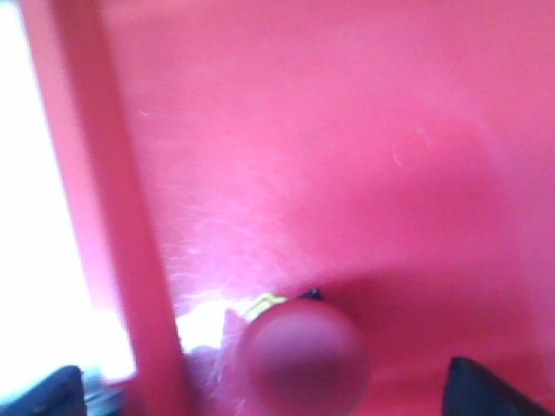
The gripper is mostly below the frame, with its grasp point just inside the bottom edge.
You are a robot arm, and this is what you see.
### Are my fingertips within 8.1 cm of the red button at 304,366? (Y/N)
Y

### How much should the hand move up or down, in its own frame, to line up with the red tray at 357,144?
up 33 mm

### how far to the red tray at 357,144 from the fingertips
about 140 mm

